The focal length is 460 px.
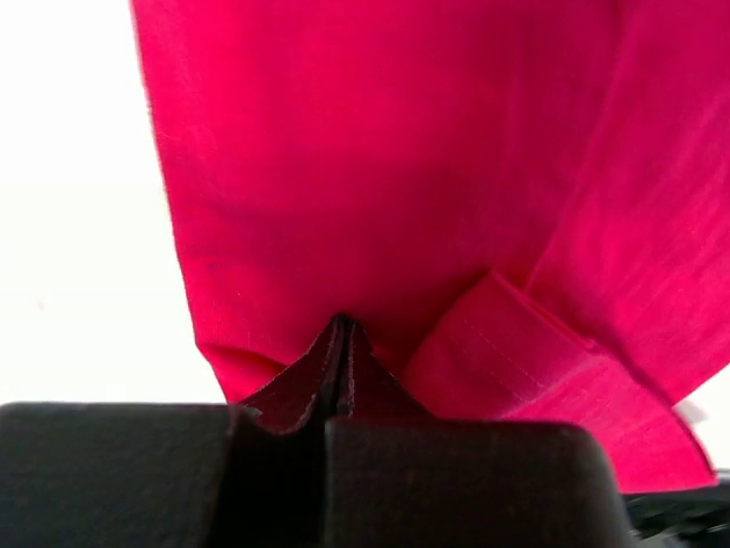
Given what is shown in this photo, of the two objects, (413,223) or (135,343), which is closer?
(413,223)

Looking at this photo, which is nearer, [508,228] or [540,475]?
[540,475]

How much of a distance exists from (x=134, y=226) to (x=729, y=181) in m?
0.161

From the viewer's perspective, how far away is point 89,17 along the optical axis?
0.086 meters

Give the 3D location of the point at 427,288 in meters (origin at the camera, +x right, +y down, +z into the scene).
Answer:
(0.018, 0.004, 0.134)

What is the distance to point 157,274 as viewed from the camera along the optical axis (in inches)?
5.20

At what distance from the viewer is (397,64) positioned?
96 mm

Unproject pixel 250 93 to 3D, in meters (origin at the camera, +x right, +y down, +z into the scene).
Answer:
(-0.025, -0.039, 0.097)

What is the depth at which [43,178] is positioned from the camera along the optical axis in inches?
4.26

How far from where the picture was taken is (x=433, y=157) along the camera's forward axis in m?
0.109

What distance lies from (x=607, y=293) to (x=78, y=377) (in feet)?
0.608

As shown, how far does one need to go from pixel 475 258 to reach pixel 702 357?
113 millimetres

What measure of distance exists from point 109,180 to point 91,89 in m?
0.022

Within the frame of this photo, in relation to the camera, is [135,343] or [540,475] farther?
[135,343]

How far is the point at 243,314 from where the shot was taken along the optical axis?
13.8 cm

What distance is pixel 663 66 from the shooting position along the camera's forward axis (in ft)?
0.331

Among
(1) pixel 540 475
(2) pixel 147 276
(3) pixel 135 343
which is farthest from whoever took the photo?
(3) pixel 135 343

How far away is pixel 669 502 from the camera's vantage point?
0.274 m

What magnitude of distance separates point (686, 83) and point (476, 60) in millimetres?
51

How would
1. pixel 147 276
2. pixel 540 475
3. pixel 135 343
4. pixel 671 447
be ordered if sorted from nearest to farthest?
pixel 540 475 → pixel 147 276 → pixel 135 343 → pixel 671 447

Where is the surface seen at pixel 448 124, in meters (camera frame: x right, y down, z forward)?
(0.019, -0.034, 0.105)

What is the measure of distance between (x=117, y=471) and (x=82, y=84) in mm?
93

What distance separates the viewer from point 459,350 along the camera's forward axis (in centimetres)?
14.4
